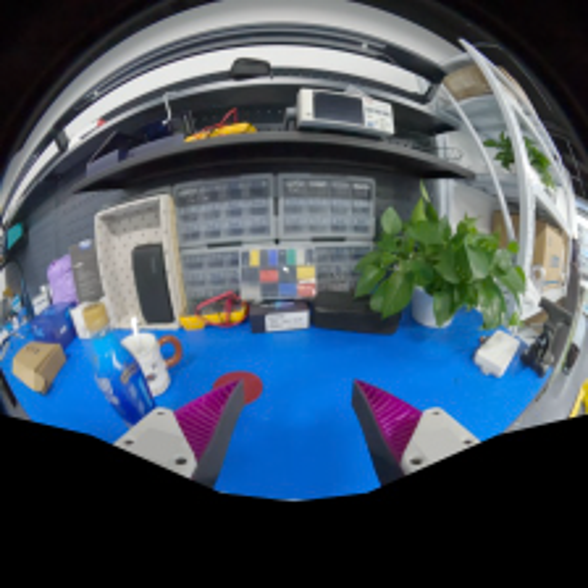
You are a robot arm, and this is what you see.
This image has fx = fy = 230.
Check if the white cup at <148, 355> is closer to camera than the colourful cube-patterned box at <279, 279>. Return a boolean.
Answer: True
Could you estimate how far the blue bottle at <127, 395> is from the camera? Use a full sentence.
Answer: In camera coordinates, the blue bottle at <127, 395> has a depth of 173 mm.
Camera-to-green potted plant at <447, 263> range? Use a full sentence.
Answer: The camera sees the green potted plant at <447, 263> at a depth of 358 mm.
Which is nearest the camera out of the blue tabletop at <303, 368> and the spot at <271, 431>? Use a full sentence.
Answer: Of the blue tabletop at <303, 368> and the spot at <271, 431>, the camera is closer to the spot at <271, 431>.
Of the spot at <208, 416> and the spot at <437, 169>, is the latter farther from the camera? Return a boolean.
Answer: True
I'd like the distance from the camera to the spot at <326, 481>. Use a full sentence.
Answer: The camera sees the spot at <326, 481> at a depth of 209 mm.
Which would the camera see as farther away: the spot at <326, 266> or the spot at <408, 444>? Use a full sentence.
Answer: Depth comparison of the spot at <326, 266> and the spot at <408, 444>: the farther is the spot at <326, 266>.
